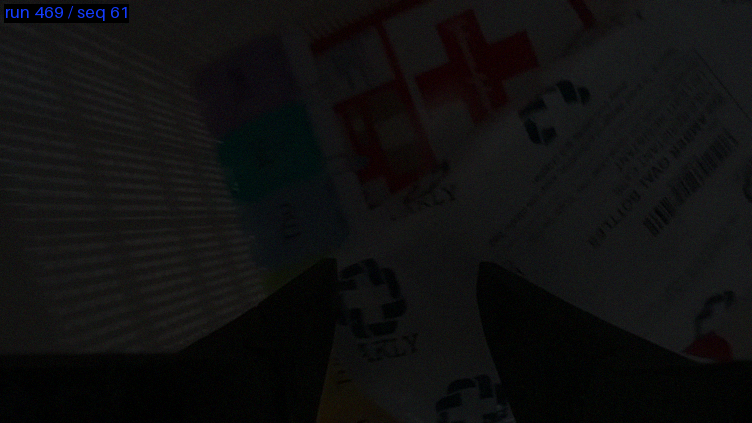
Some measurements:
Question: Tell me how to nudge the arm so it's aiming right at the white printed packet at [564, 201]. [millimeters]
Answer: 47 millimeters right and 19 millimeters up should do it.

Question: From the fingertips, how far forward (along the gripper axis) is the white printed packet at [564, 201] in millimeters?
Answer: 15 millimeters more.

